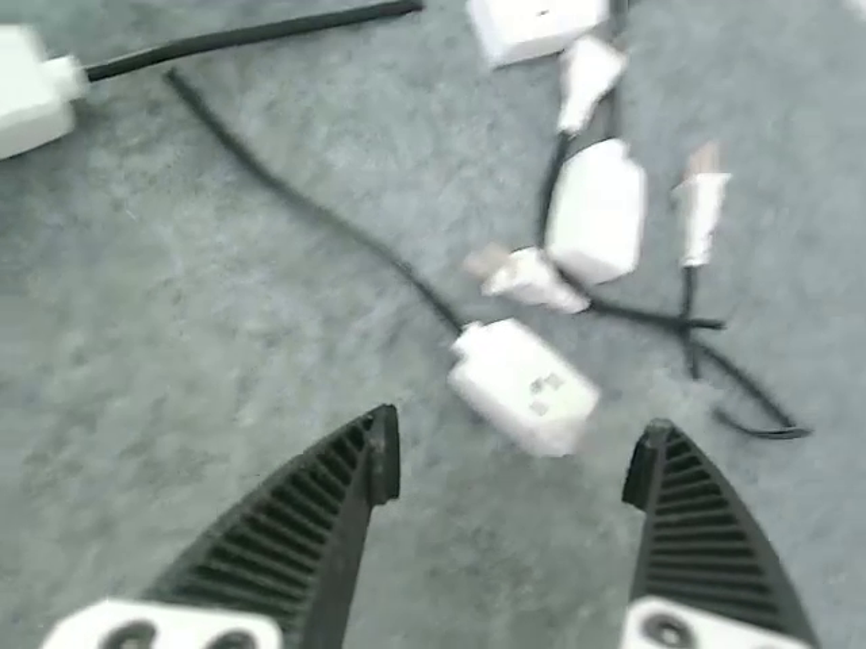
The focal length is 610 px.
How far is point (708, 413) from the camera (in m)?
0.27
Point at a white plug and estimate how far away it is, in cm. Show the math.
Position in the image: (516, 381)
Edge pixels: (460, 335), (581, 434)
Apparent span = sqrt((581 - 460)**2 + (434 - 335)**2) = 156 px
Physical span ~ 5.6 cm
Depth = focal length * physical span / apparent span = 610 * 5.6 / 156 = 21.9 cm
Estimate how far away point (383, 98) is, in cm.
22.9
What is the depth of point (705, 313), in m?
0.28
